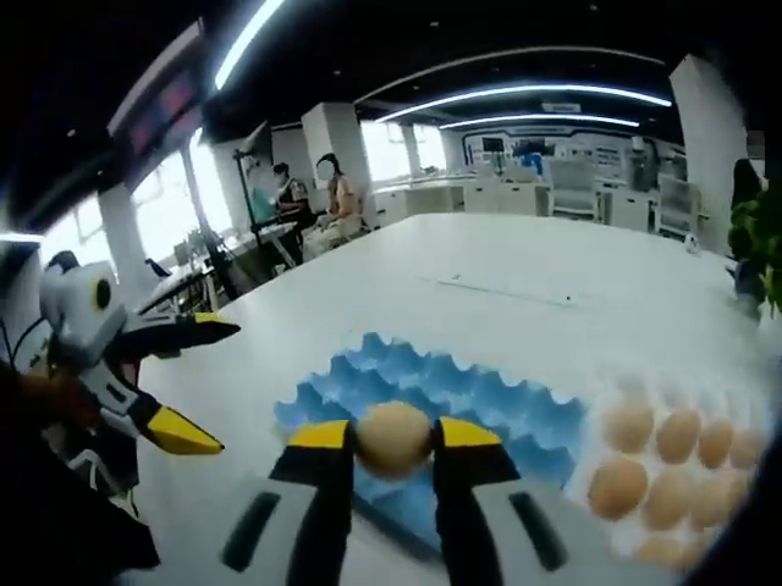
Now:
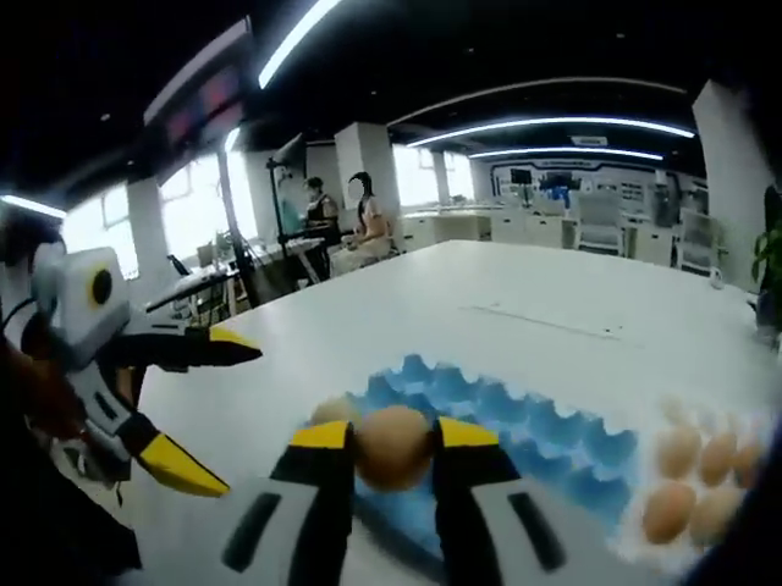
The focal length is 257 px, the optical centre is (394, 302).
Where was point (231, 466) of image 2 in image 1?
hidden
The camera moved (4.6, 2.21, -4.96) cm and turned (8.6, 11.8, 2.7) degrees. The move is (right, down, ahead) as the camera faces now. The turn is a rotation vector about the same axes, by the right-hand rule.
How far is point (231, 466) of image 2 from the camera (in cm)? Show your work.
Same point in image 1: hidden, so can't triangulate
Estimated depth ≈ 16.8 cm
